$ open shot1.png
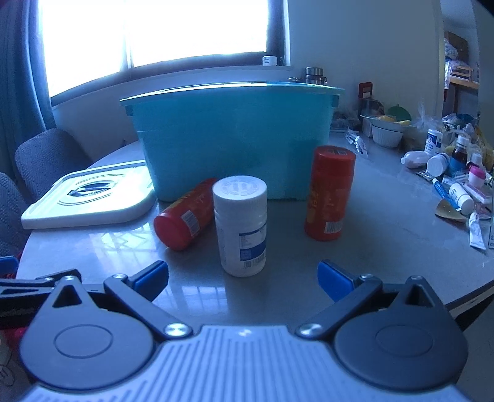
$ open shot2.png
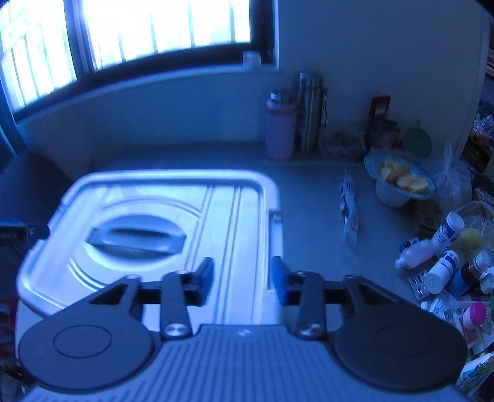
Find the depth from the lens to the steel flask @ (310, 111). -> 57 cm
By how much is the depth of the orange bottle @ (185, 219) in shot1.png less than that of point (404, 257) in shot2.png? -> 10 cm
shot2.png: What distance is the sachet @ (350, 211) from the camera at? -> 44 cm
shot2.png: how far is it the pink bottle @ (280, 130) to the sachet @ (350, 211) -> 27 cm
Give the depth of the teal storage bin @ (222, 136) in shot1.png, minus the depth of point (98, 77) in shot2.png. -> -39 cm
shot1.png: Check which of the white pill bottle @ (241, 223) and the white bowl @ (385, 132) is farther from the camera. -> the white bowl
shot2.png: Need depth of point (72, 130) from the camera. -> 69 cm
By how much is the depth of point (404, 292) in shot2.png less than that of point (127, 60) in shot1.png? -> 47 cm
